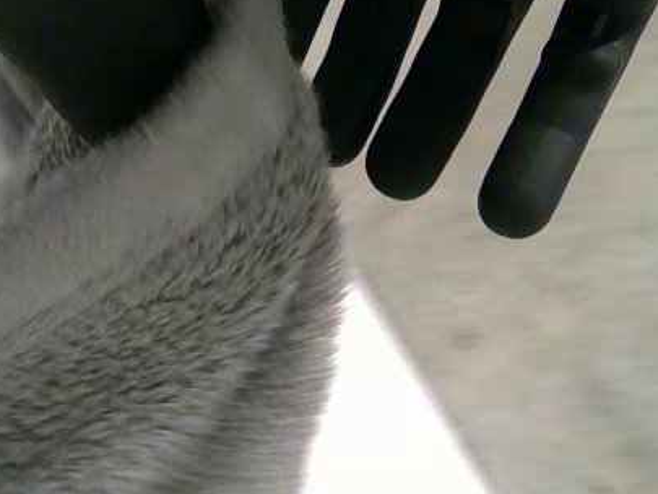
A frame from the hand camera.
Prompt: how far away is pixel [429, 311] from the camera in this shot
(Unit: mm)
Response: 733 mm

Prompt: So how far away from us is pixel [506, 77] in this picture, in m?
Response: 0.705 m

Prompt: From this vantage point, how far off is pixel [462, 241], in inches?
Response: 28.4 in

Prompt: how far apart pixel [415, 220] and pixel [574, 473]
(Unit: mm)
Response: 316 mm

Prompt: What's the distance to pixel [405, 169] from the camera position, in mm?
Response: 134 mm

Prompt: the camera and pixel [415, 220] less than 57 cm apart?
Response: No

